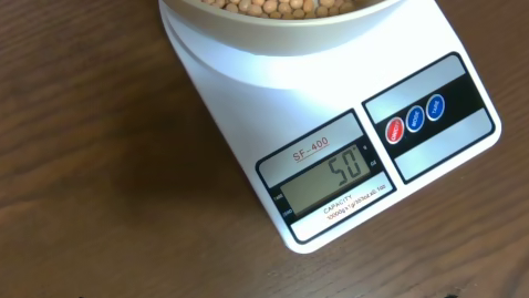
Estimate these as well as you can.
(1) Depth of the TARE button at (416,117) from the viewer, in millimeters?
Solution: 212 millimeters
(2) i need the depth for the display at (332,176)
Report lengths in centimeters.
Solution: 21.0 centimeters
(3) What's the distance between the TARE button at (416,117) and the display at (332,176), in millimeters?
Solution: 61 millimeters
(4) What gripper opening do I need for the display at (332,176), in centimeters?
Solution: 1.9 centimeters
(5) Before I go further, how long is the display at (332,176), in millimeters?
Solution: 50 millimeters
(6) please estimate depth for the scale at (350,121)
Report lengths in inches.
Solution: 8.2 inches
